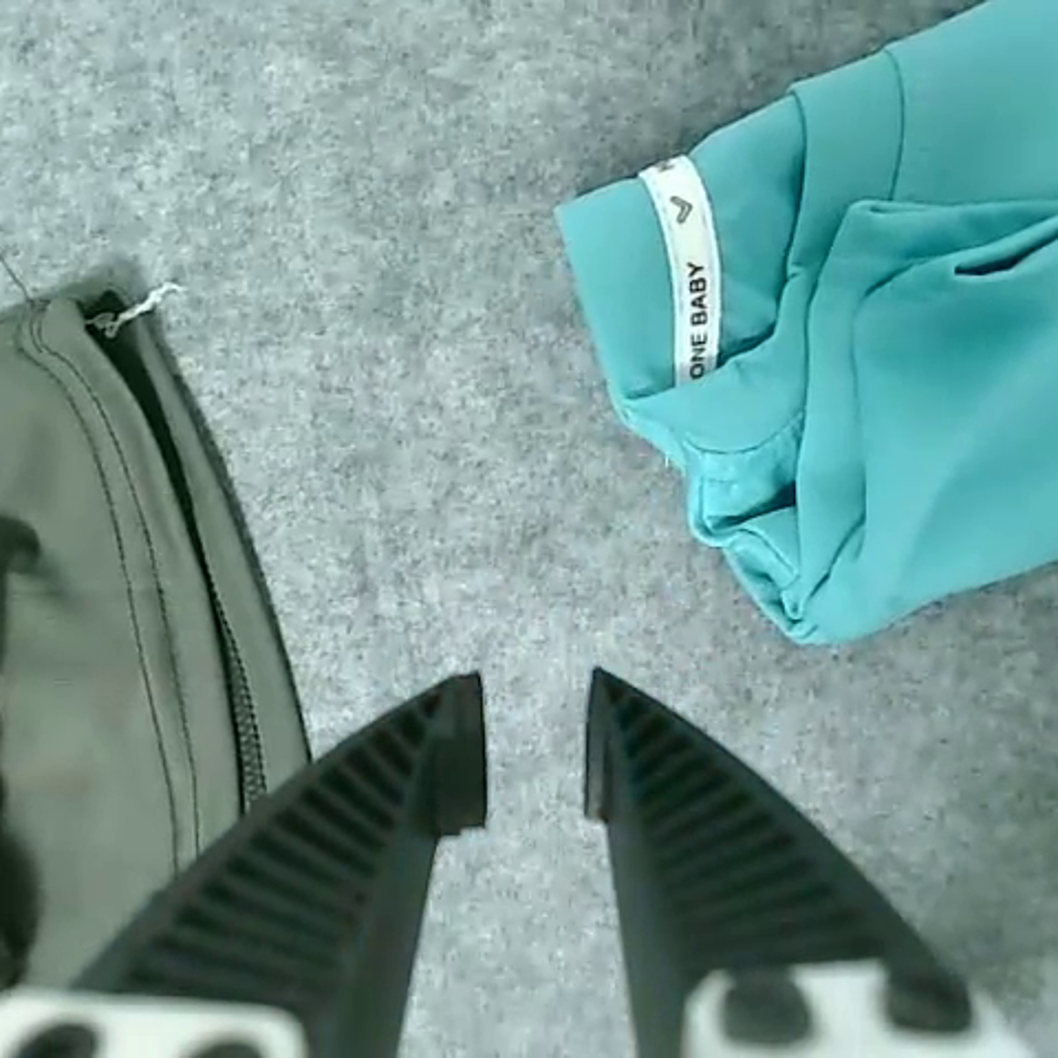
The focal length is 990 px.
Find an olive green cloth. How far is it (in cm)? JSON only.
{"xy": [71, 706], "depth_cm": 24.6}
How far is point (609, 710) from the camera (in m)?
0.12
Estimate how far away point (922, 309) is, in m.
0.20
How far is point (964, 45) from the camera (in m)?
0.19
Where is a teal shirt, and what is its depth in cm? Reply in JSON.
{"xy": [981, 380], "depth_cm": 20.2}
